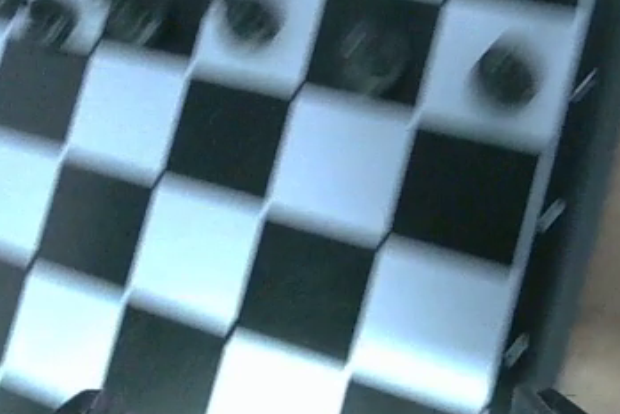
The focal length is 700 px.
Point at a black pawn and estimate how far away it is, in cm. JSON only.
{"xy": [505, 73], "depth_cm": 16.5}
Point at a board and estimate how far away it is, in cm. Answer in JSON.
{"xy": [212, 111], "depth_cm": 18.6}
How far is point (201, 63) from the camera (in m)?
0.19
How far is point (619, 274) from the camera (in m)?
0.17
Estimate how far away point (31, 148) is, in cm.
20.0
